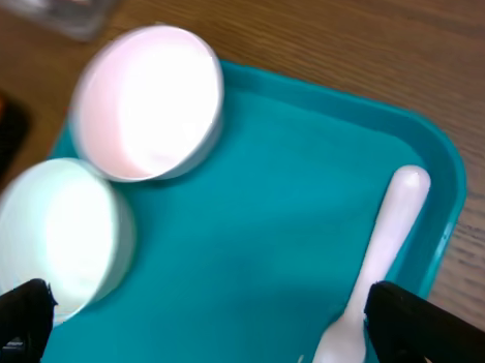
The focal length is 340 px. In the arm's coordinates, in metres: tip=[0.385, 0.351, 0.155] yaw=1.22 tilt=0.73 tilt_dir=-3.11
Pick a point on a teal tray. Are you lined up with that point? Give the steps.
Teal tray: pixel (231, 296)
Spot straight below the gripper: (277, 275)
Error right in the picture ≈ -0.033 m
Error up in the picture ≈ -0.014 m
Picture right, in the arm's axes = (cos(yaw), sin(yaw)) = (cos(1.22), sin(1.22)) = (0.344, 0.939)
Picture up, in the arm's axes = (-sin(yaw), cos(yaw)) = (-0.939, 0.344)
Move = error right × picture right + error up × picture up = -0.033 × (0.344, 0.939) + (-0.014) × (-0.939, 0.344) = (0.002, -0.036) m
Target = tip + move = (0.385, 0.351) + (0.002, -0.036) = (0.387, 0.315) m
Distance to move = √(0.002² + (-0.036)²) = 0.036 m
Lined up (within 0.02 m)? 0.036 ≥ 0.02, so no
